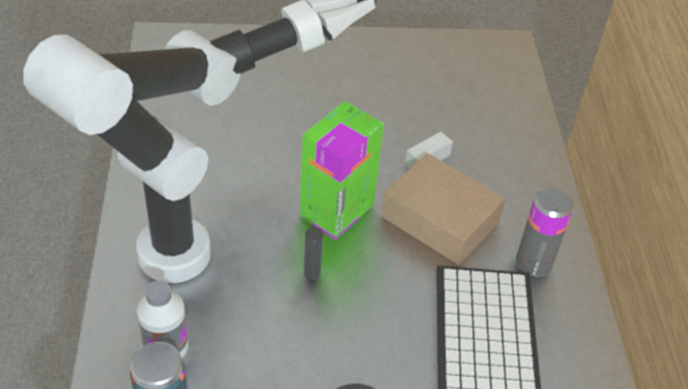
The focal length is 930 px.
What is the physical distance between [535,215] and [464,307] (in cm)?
15.5

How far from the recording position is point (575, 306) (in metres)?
1.277

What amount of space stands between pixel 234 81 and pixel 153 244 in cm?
25.3

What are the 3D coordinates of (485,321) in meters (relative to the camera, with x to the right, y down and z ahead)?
(0.187, 0.169, 1.230)

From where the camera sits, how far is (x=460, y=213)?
4.299ft

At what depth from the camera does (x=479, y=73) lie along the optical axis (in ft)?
5.279

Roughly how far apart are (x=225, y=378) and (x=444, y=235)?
36.1 cm

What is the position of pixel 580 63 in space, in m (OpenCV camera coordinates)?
(0.720, -0.400, 2.838)

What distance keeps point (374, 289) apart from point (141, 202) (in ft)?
1.204

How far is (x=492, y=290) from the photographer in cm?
126.7

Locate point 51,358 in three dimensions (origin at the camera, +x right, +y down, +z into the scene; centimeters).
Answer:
(-63.5, 35.6, 202.5)

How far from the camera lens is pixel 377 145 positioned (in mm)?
1285

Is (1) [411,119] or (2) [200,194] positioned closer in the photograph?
(2) [200,194]

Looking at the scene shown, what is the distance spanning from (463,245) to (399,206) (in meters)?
0.110

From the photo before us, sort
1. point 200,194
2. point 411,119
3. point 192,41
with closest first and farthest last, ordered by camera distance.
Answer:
point 192,41
point 200,194
point 411,119

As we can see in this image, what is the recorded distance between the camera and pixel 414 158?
4.652 feet

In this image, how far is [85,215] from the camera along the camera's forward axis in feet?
7.573

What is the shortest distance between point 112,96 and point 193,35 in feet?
1.138

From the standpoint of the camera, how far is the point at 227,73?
127.7 cm

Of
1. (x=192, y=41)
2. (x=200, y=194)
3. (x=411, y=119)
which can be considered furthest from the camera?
(x=411, y=119)

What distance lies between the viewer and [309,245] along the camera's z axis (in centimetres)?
123.1
